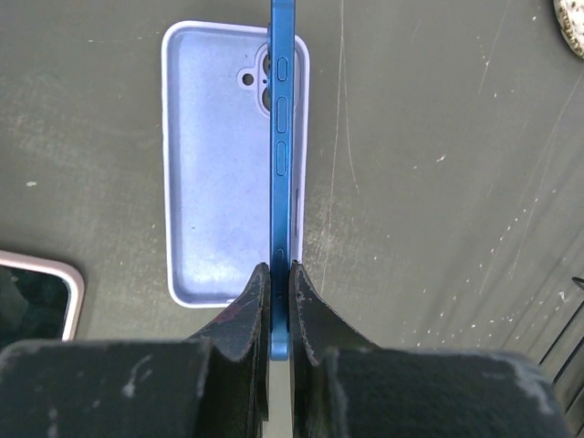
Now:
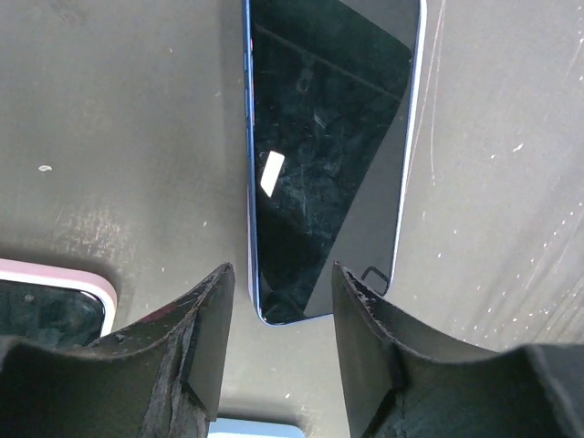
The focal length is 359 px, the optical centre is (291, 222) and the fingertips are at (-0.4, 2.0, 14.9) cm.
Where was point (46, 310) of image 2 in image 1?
[27, 289]
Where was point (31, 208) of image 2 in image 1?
[21, 213]
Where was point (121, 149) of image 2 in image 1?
[86, 169]
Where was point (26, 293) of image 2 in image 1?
[13, 275]
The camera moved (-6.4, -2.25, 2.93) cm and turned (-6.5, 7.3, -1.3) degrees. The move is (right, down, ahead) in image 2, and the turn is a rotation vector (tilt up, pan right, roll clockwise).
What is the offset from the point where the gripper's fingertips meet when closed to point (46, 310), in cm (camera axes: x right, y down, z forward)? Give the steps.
Match in image 1: (27, 289)
Lens distortion: small
With the camera's turn undone = (27, 289) rotated by (6.5, -7.3, 1.3) degrees = (-48, 246)
Shift in x = -48 - 46 = -94 px
Pixels from centre = -48 - 291 = -339 px
Depth = (focal length × move right - pixels from centre × move ahead) / shift = (359 × (-6.4) - (-339) × 2.93) / (-94) = (-2297.6 - (-993.27)) / (-94) = -1304.33 / (-94) = 13.9 cm
Right of the camera = (x - centre x) × depth / focal length = (46 - 291) × 13.9 / 359 = -9.5 cm
Down from the camera = (y - centre y) × depth / focal length = (310 - 222) × 13.9 / 359 = 3.4 cm
From the fingertips = (right, down, depth) - fingertips = (-9.5, 3.4, 13.9) - (-0.4, 2.0, 14.9) = (-9.1, 1.4, -1.0) cm
Is that point where the fingertips would close? no
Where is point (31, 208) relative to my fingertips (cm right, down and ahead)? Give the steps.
Match in image 1: (21, 213)
Lens distortion: small
With the camera's turn undone = (21, 213) rotated by (6.5, -7.3, 1.3) degrees = (-62, 161)
Shift in x = -62 - 31 = -93 px
Pixels from centre = -62 - 291 = -353 px
Depth = (focal length × move right - pixels from centre × move ahead) / shift = (359 × (-6.4) - (-353) × 2.93) / (-93) = (-2297.6 - (-1034.29)) / (-93) = -1263.31 / (-93) = 13.6 cm
Right of the camera ≈ -10.0 cm
Down from the camera ≈ -0.5 cm
From the fingertips = (right, down, depth) - fingertips = (-10.0, -0.5, 13.6) - (-0.4, 2.0, 14.9) = (-9.6, -2.5, -1.3) cm
Is that point where the fingertips would close? no
